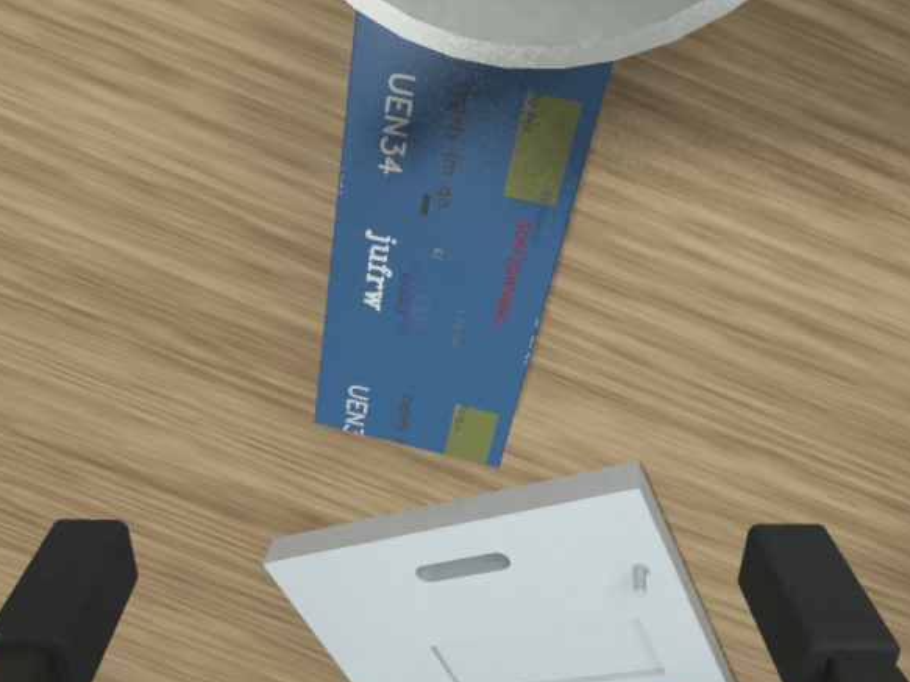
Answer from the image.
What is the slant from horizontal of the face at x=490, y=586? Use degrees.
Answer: 0°.
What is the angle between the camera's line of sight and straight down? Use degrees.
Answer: 35°.
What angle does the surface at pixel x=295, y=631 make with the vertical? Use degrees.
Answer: 90°.
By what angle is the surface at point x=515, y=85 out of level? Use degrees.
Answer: 0°.
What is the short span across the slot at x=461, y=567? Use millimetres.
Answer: 9 millimeters.
